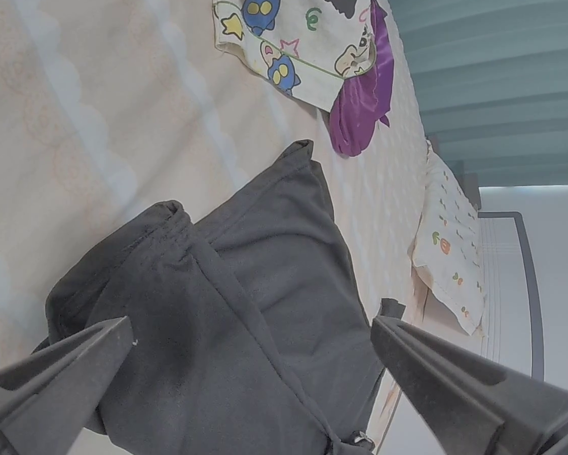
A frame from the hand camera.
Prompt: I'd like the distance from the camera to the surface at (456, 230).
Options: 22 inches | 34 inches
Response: 34 inches

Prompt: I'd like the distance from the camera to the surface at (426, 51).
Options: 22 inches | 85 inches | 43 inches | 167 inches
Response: 43 inches

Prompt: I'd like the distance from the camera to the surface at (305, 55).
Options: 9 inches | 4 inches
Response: 9 inches

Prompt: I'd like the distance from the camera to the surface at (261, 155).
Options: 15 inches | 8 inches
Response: 8 inches

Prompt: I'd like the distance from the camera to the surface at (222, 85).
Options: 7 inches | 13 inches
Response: 7 inches

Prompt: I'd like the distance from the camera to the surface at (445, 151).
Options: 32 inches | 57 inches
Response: 57 inches

